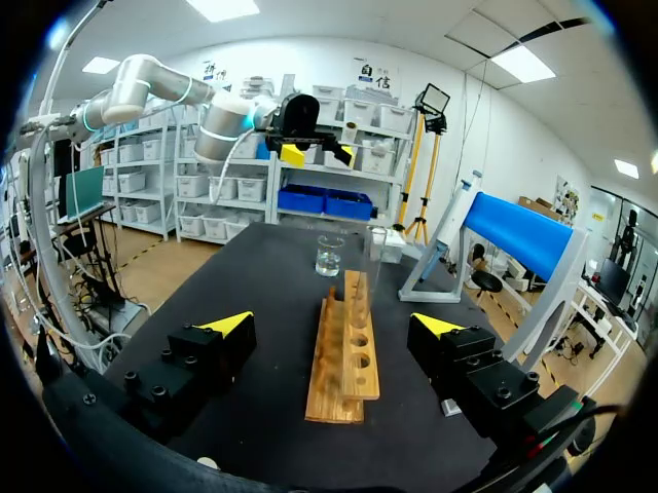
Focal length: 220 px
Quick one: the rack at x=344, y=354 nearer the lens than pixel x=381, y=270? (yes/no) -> Yes.
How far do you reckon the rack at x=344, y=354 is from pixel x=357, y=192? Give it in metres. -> 2.33 m.
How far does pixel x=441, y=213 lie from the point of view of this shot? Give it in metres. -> 2.43 m.
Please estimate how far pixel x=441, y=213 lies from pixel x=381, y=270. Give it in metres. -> 2.24 m.
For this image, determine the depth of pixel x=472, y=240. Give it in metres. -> 2.43 m.
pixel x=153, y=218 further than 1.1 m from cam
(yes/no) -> Yes.
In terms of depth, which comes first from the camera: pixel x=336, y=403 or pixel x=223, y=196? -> Pixel x=336, y=403.
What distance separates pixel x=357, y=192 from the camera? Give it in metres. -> 2.42 m.
